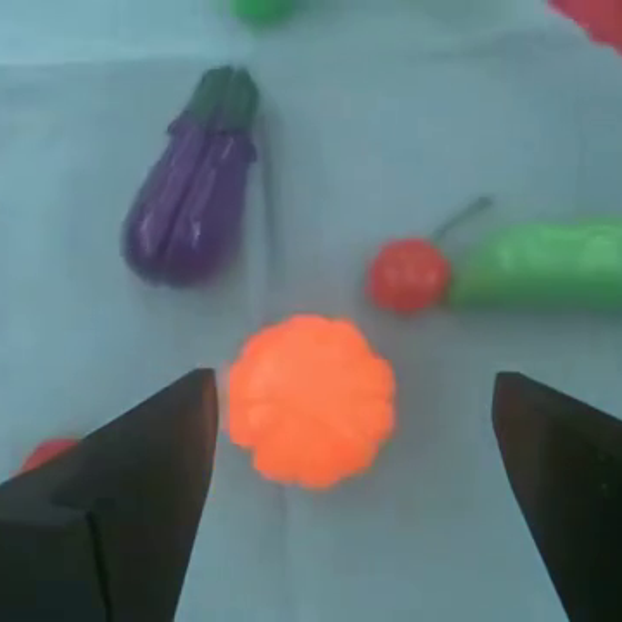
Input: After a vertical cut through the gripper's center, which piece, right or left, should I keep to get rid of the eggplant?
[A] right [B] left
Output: A
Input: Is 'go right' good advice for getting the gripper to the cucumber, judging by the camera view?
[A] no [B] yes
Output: B
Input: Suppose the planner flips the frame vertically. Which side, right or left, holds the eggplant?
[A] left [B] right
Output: A
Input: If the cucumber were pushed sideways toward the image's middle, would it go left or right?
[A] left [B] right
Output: A
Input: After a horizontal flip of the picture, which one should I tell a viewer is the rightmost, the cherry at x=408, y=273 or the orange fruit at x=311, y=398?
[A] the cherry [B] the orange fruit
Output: B
